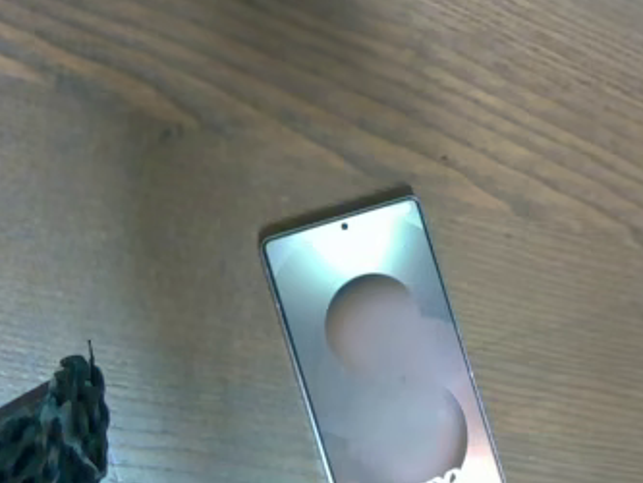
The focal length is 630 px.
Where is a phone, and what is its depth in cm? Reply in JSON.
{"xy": [373, 337], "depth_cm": 28.5}
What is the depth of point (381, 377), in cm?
28.3
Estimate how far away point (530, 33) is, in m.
0.356
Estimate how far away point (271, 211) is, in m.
0.283
